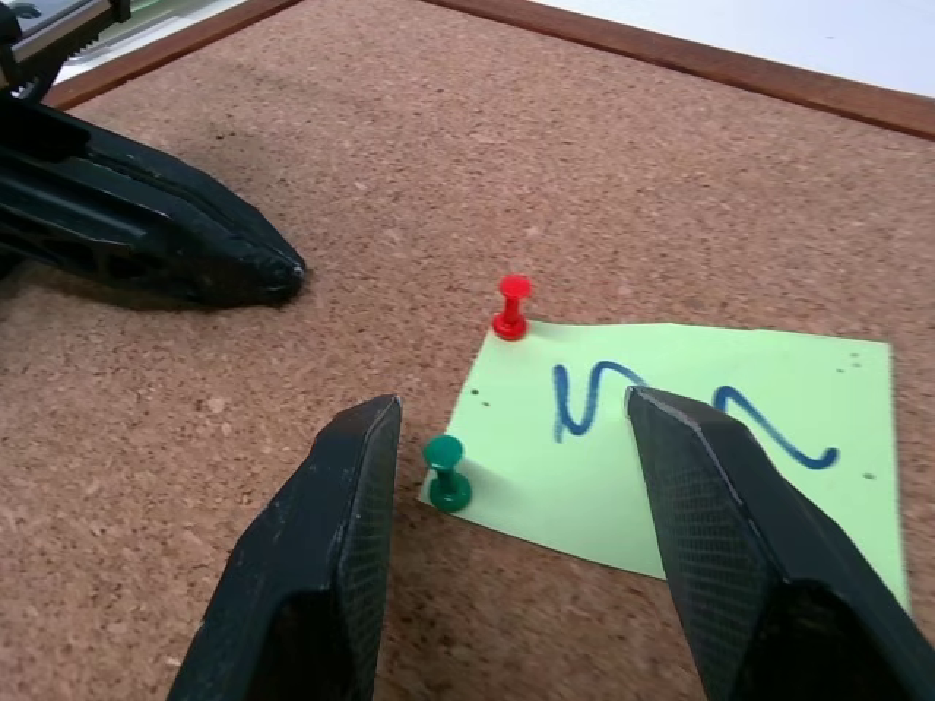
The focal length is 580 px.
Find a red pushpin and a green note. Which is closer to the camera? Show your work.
Red pushpin: pixel (507, 324), depth ≈ 12.4 cm
Green note: pixel (563, 489), depth ≈ 10.2 cm
Comparison: 10.2 < 12.4
Answer: green note
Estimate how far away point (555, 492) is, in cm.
10.2
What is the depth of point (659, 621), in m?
0.088
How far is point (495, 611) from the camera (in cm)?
9.1
